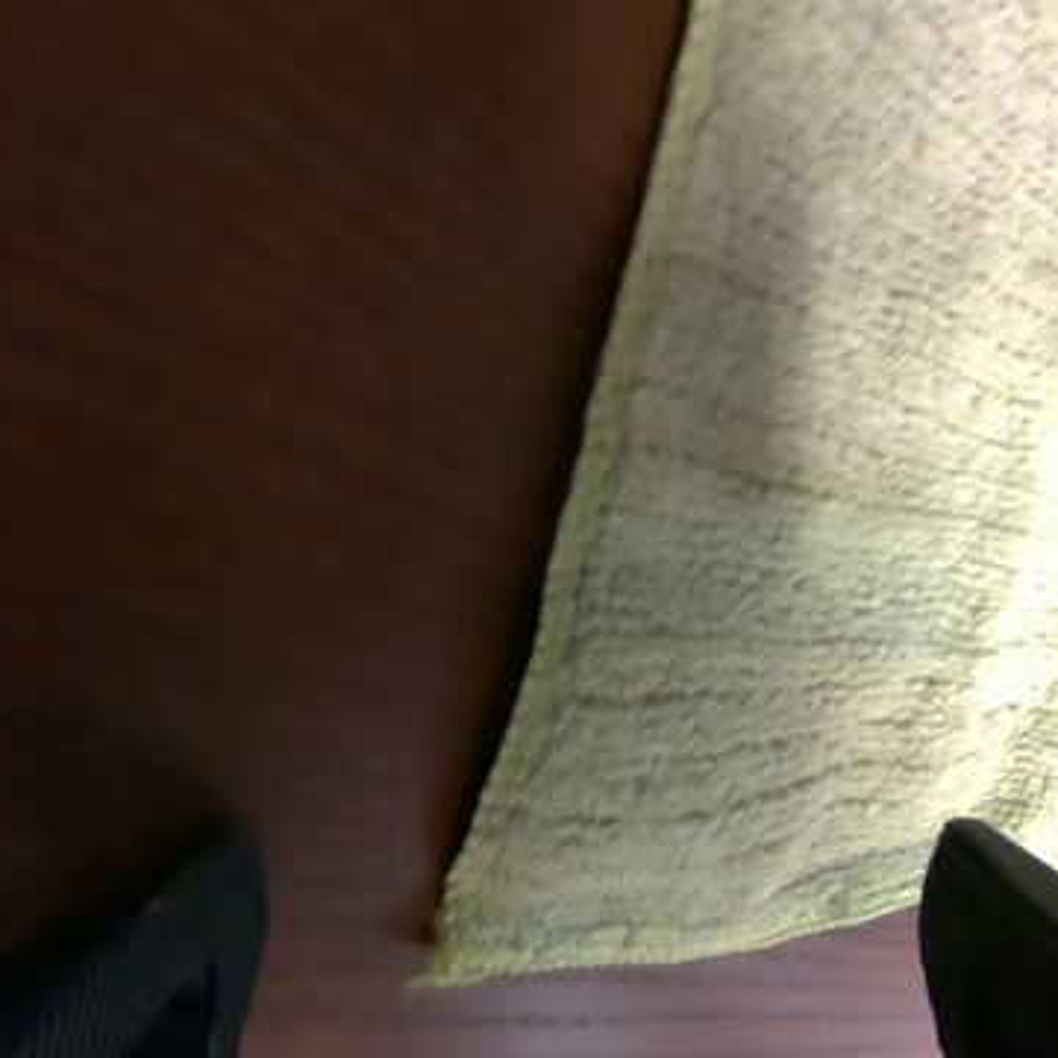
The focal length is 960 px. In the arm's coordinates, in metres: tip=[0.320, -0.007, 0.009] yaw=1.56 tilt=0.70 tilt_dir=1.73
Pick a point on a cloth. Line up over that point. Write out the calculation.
Cloth: at (1024, 233)
Where the gripper would land: (456, 772)
Gap right in the image ≈ 0.103 m
Gap up in the image ≈ 0.058 m
Image right, in the arm's axes = (cos(yaw), sin(yaw)) = (cos(1.56), sin(1.56)) = (0.011, 1.000)
Image up, in the arm's axes = (-sin(yaw), cos(yaw)) = (-1.000, 0.011)
Move = gap right · image right + gap up · image up = 0.103 · (0.011, 1.000) + 0.058 · (-1.000, 0.011) = (-0.057, 0.104) m
Goal = tip + move = (0.320, -0.007) + (-0.057, 0.104) = (0.263, 0.097) m
Length of the move = √((-0.057)² + 0.104²) = 0.119 m
Lined up already (within 0.02 m)? 0.119 ≥ 0.02, so no
